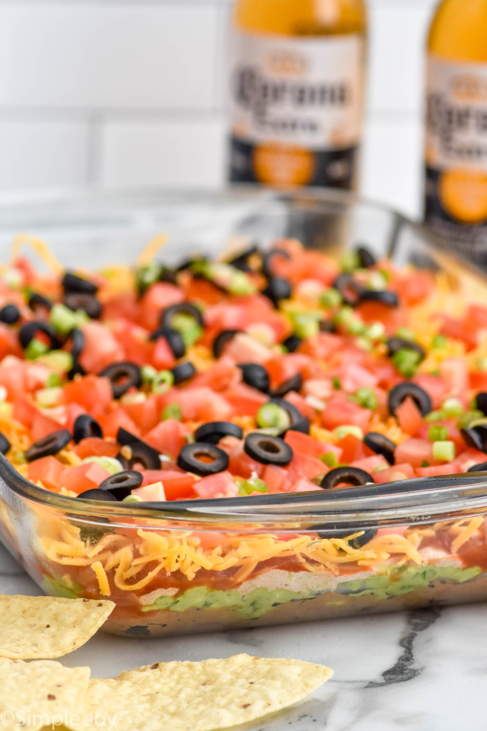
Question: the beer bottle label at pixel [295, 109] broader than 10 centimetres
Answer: No

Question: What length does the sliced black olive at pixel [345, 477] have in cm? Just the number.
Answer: 1.6

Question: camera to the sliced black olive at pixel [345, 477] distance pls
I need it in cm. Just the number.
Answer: 45.4

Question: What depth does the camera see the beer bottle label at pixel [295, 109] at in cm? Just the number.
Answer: 64.5

